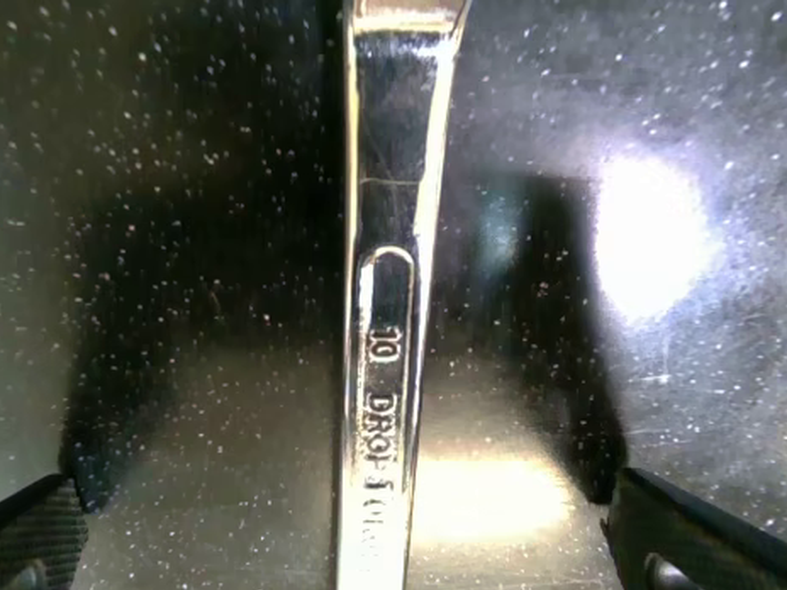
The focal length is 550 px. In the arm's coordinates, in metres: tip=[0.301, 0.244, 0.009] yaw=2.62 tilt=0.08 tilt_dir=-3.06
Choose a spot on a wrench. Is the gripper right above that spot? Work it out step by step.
Wrench: pixel (384, 255)
Spot straight below the gripper: (332, 510)
Gap right in the picture ≈ 0.008 m
Gap up in the picture ≈ 0.048 m
Picture right, in the arm's axes = (cos(yaw), sin(yaw)) = (cos(2.62), sin(2.62)) = (-0.867, 0.498)
Picture up, in the arm's axes = (-sin(yaw), cos(yaw)) = (-0.498, -0.867)
Move = gap right * picture right + gap up * picture up = 0.008 * (-0.867, 0.498) + 0.048 * (-0.498, -0.867) = (-0.031, -0.038) m
New position = tip + move = (0.301, 0.244) + (-0.031, -0.038) = (0.270, 0.206) m
Length of the move = sqrt((-0.031)^2 + (-0.038)^2) = 0.049 m
Lined up (within 0.02 m)? 0.049 >= 0.02, so no
